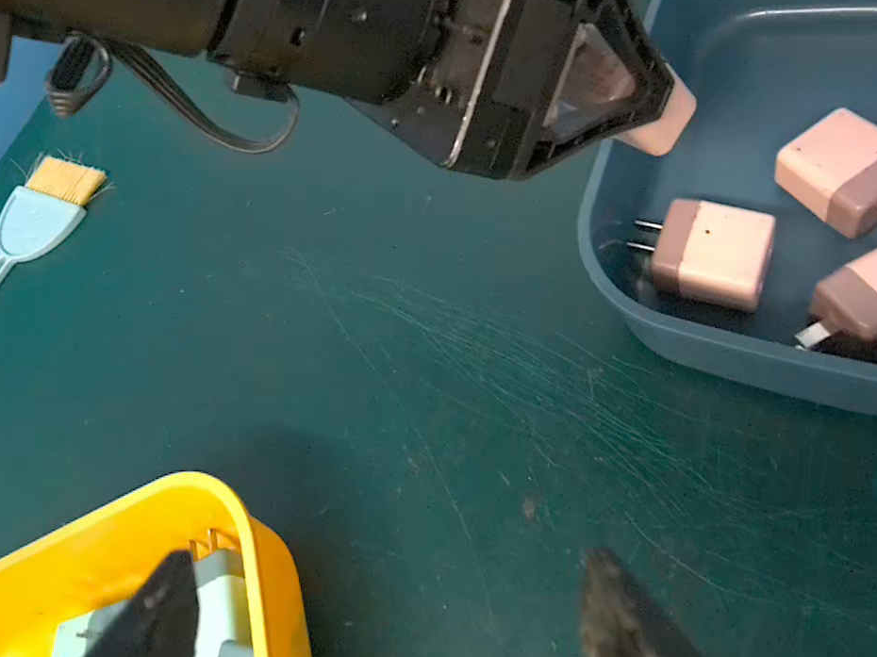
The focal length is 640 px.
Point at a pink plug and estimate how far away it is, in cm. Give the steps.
Position in the image: (710, 254)
Edges: (688, 297), (710, 202)
Span in pixels = sqrt((710 - 688)**2 + (297 - 202)**2) = 98 px
Real span ~ 4.8 cm
Depth = focal length * real span / span in pixels = 640 * 4.8 / 98 = 31.3 cm
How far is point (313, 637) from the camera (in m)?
0.309
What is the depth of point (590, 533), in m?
0.284
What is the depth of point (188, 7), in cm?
14.5
